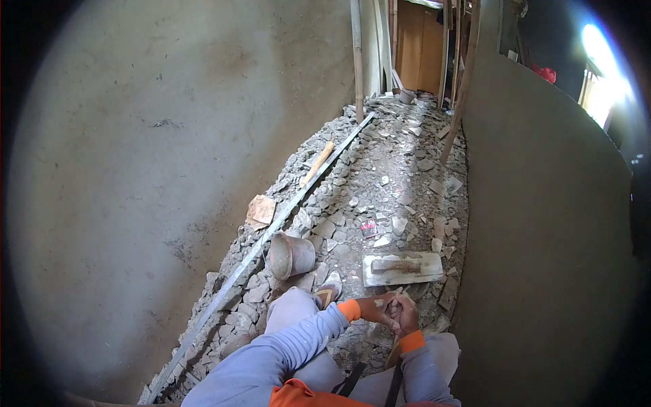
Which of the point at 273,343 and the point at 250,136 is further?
the point at 250,136

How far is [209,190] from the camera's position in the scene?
0.854 meters

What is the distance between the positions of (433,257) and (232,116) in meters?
1.180

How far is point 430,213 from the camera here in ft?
4.058

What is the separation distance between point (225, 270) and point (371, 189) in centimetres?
101.2

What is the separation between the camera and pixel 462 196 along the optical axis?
135.4 cm

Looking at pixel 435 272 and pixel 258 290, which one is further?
pixel 258 290

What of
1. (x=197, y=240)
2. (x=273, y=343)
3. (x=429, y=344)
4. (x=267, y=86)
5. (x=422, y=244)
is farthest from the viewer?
(x=422, y=244)

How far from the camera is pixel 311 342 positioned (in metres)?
0.374

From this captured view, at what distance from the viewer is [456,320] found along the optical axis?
2.577 feet

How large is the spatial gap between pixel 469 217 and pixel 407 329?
1.114m

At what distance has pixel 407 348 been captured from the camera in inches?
15.89

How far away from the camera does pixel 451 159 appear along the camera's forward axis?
1589 mm

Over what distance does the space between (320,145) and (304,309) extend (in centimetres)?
122.3

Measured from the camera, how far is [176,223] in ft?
2.369

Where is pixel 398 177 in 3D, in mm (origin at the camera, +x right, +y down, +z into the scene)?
(500, -221, 1410)

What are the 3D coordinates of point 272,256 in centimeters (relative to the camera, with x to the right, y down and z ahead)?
(-28.6, 24.9, 102.4)

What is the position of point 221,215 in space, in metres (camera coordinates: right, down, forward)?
(-0.553, 0.035, 0.975)

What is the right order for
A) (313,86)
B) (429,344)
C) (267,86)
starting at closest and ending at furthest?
(429,344) < (267,86) < (313,86)

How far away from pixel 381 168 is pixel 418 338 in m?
1.227

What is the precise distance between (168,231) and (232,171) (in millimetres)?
437

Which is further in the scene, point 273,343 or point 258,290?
point 258,290

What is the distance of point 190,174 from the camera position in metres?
0.737
